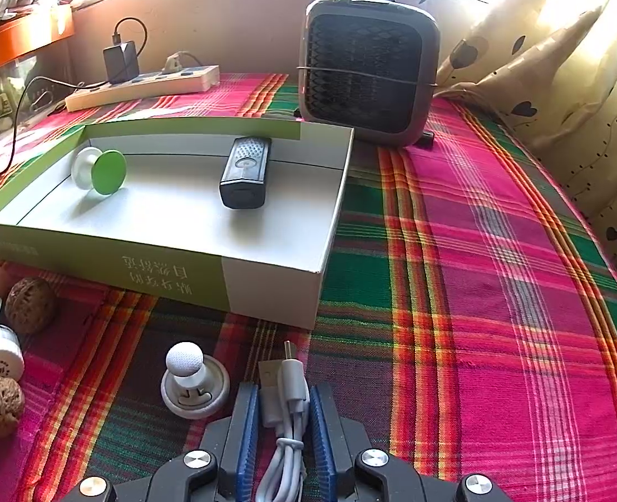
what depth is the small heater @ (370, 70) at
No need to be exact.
Approximately 25 centimetres.
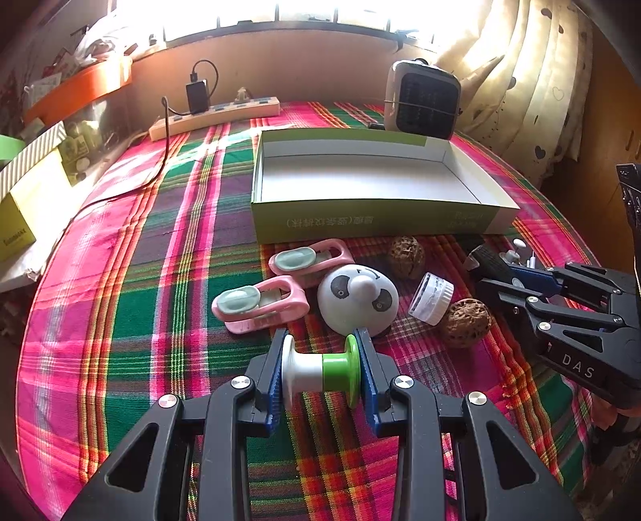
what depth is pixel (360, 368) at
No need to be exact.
Approximately 9 centimetres.
